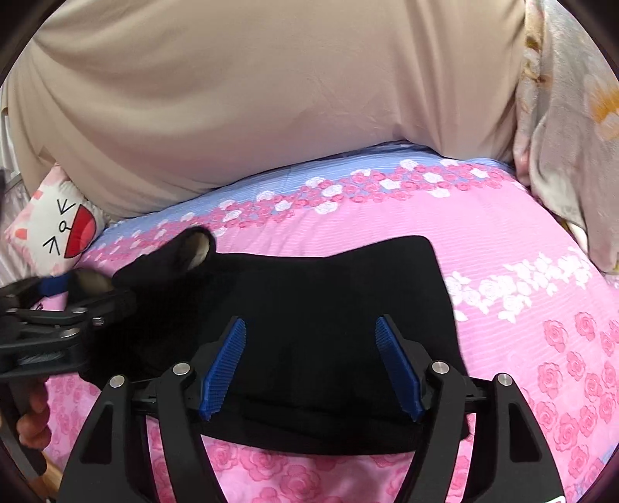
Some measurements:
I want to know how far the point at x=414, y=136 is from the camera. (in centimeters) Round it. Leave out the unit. 43
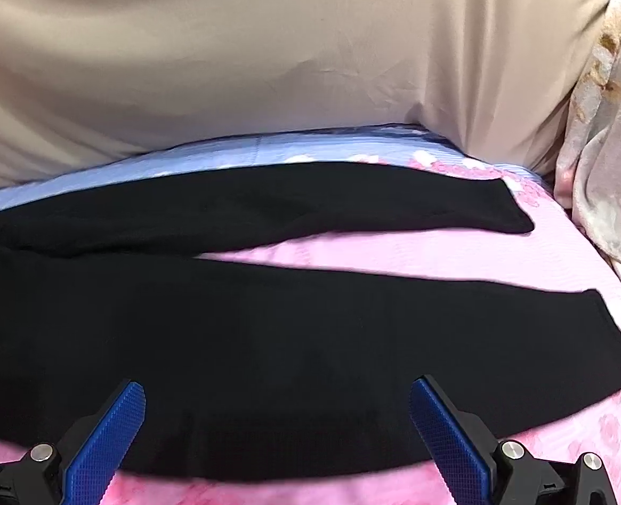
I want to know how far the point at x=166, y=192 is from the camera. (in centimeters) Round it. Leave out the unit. 36
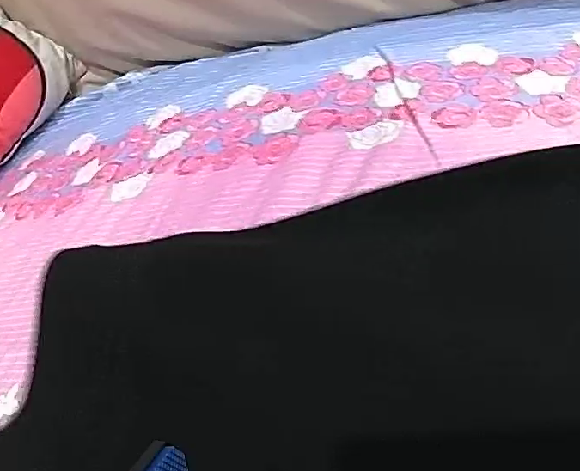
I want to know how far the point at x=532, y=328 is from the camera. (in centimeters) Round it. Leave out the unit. 17
